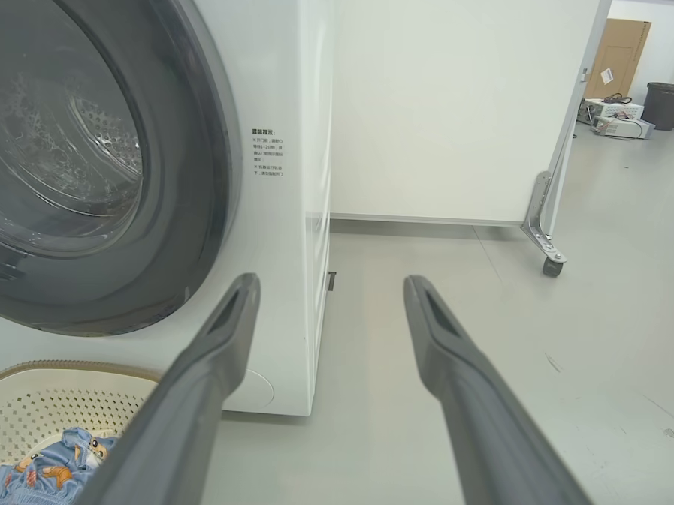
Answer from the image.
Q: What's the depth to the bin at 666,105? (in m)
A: 2.394
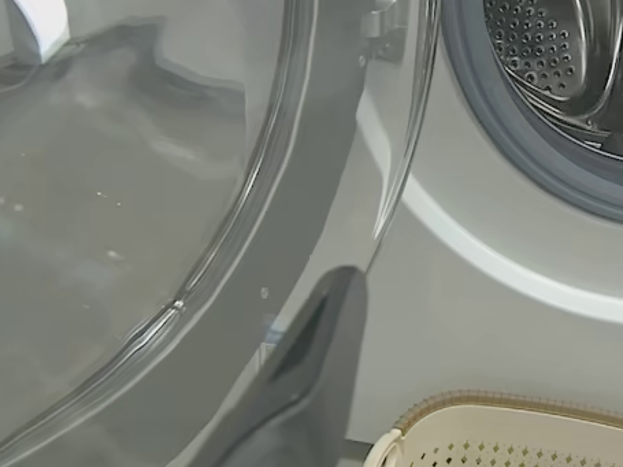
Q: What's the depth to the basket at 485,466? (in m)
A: 0.492
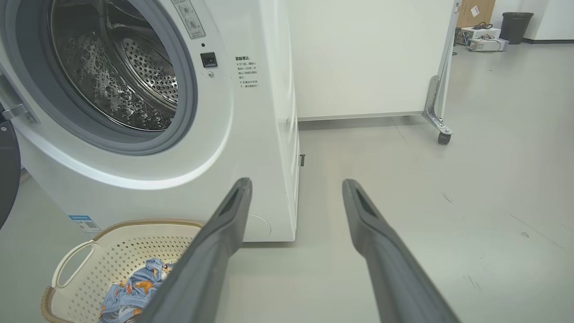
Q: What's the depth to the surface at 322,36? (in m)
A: 0.840
